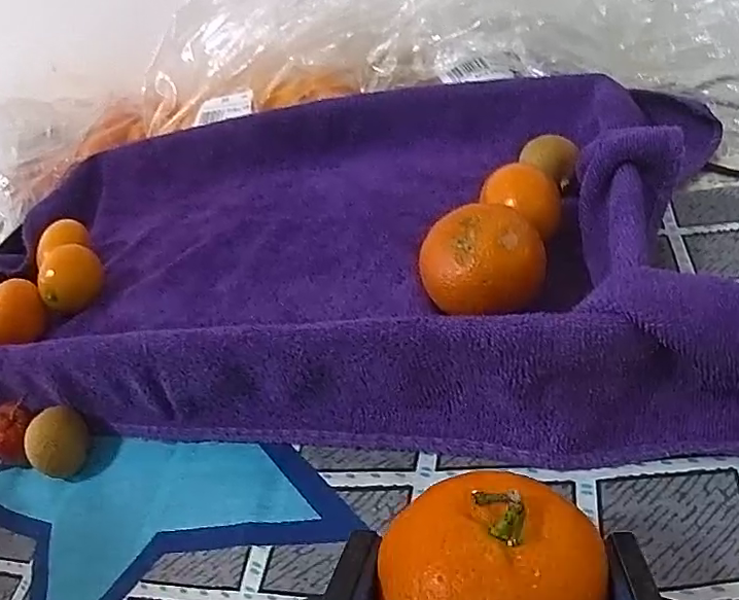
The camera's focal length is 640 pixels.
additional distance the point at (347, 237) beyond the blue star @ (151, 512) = 9.2 centimeters
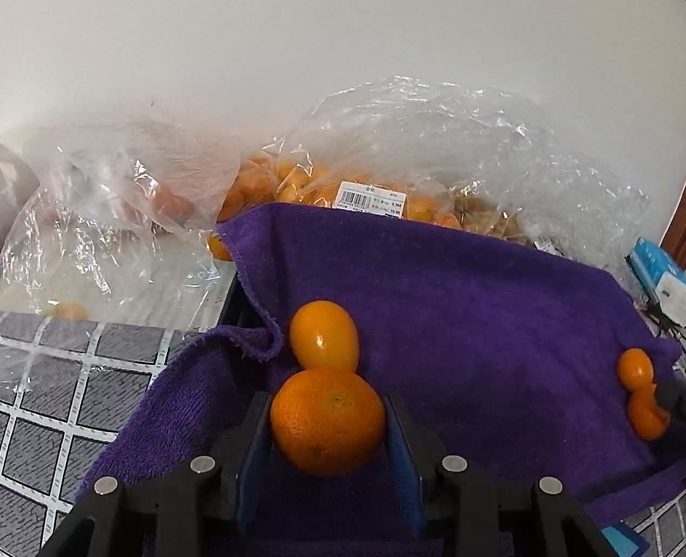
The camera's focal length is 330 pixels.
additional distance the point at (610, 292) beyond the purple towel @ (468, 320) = 3.5 centimeters
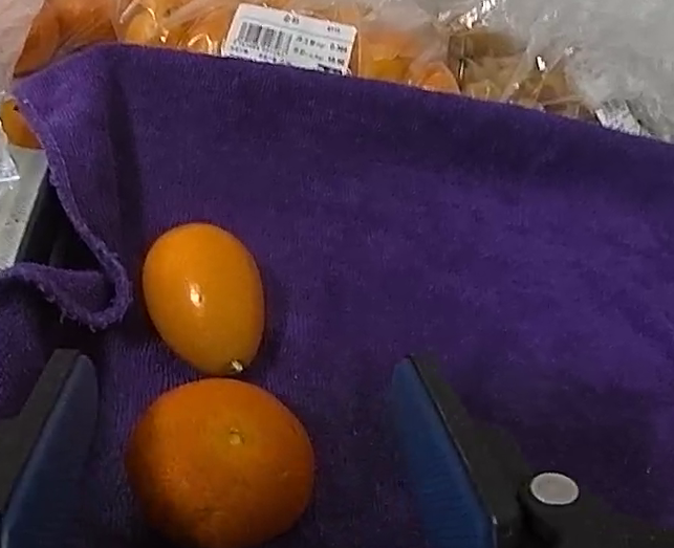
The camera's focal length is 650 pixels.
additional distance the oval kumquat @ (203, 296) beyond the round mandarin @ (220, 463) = 3.5 centimeters
